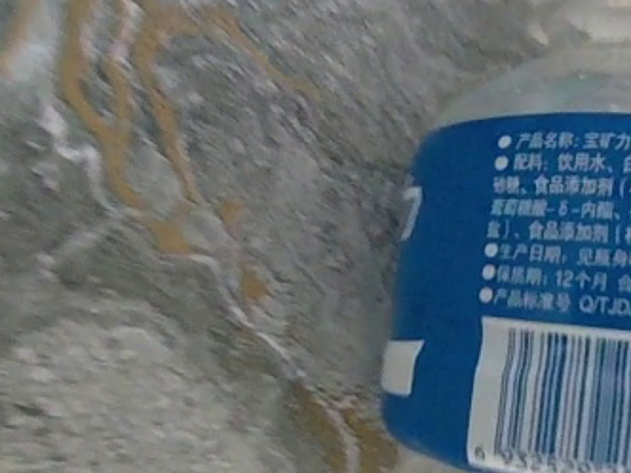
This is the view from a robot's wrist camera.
[request] Kindly provide the distance between the desk seen at column 80, row 244 and the surface at column 202, row 396. [millimetres] Format: JSON
[reply] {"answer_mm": 30}
[request] What distance is the desk seen at column 80, row 244 from the camera at in millimetres? Format: JSON
[reply] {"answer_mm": 115}
[request] Let me check the distance from the surface at column 466, row 225 to the surface at column 337, row 280. [millimetres] Format: JSON
[reply] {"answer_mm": 42}
[request] Between the surface at column 584, row 291 and the surface at column 327, row 120, which is at greater depth? Format: JSON
[reply] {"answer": "surface at column 327, row 120"}
[request] Which of these two is further from the camera: the surface at column 466, row 435, the surface at column 202, row 428? Format: JSON
[reply] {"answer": "surface at column 202, row 428"}
[request] Please tell me the depth of the surface at column 337, row 280 as seen from the camera. [millimetres] Format: JSON
[reply] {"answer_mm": 129}
[request] the depth at the surface at column 466, row 225 in millimetres? Format: JSON
[reply] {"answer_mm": 91}
